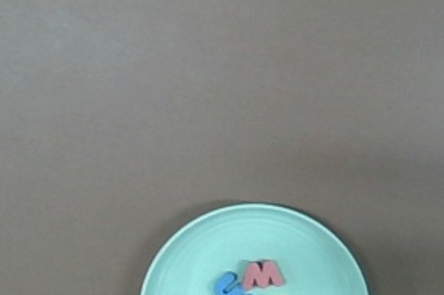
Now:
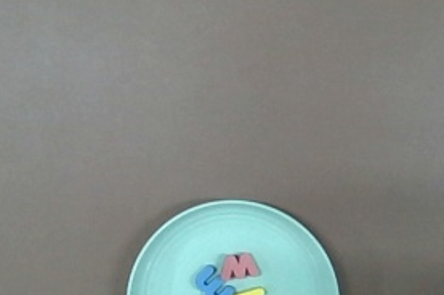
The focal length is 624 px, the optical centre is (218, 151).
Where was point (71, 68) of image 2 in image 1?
[83, 52]
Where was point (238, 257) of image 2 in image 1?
[261, 264]
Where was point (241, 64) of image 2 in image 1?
[271, 54]
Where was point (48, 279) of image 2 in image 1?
[54, 281]
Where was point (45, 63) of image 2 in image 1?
[55, 46]
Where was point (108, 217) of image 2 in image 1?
[120, 216]
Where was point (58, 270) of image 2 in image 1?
[65, 271]
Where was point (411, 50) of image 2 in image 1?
out of view
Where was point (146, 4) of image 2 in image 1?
out of view
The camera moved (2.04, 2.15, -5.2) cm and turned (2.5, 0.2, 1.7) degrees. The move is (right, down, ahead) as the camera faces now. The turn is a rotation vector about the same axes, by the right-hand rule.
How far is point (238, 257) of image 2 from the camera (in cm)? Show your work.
In image 1: (261, 264)
Lens distortion: small
Corrected for the turn = (261, 264) rotated by (-2.5, -0.2, -1.7) degrees = (263, 291)
Shift in y = 291 − 257 = 34 px
Pixels from centre = 291 − 151 = 140 px
Depth = (focal length × move down − pixels from centre × move ahead) / shift = (624 × 2.15 − 140 × (-5.2)) / 34 = (1341.6 − (-728)) / 34 = 2069.6 / 34 = 60.9 cm
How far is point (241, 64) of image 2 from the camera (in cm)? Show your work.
In image 1: (271, 54)
Lens distortion: small
Corrected for the turn = (271, 54) rotated by (-2.5, -0.2, -1.7) degrees = (266, 80)
Shift in x = 266 − 241 = 25 px
Pixels from centre = 266 − 218 = 48 px
Depth = (focal length × move right − pixels from centre × move ahead) / shift = (624 × 2.04 − 48 × (-5.2)) / 25 = (1272.96 − (-249.6)) / 25 = 1522.56 / 25 = 60.9 cm
